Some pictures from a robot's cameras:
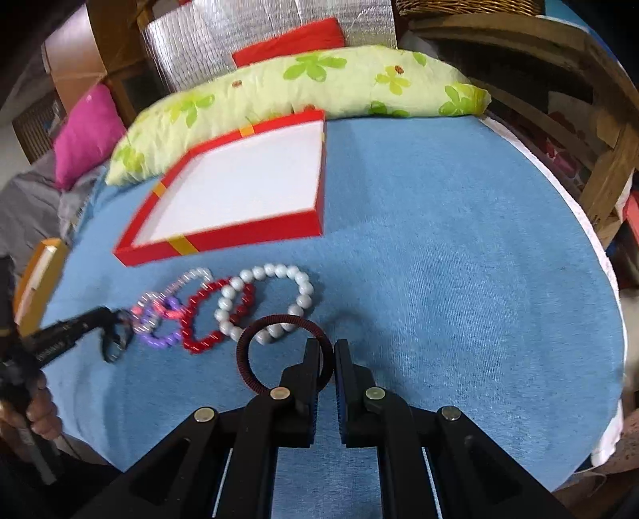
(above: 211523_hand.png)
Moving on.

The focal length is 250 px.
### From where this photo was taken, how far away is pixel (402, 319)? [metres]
0.15

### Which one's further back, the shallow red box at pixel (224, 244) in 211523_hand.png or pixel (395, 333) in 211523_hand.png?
shallow red box at pixel (224, 244) in 211523_hand.png

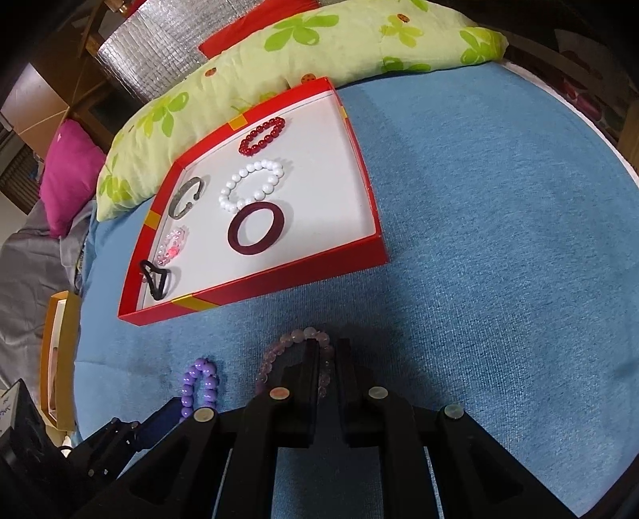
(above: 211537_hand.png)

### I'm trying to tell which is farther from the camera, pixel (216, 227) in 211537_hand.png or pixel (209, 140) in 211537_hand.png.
pixel (209, 140) in 211537_hand.png

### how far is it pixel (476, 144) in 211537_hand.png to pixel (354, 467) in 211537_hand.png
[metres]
0.24

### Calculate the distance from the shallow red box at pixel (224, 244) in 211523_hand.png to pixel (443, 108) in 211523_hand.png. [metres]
0.41

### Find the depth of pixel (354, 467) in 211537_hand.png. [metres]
0.10

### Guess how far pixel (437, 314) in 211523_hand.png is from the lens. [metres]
0.15

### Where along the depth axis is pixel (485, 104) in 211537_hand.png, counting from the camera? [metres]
0.16

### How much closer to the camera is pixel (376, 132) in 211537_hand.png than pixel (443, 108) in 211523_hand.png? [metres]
0.12

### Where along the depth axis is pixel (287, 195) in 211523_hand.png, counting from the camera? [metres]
0.24

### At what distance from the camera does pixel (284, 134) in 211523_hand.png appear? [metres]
0.34

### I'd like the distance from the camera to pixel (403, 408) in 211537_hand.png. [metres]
0.07

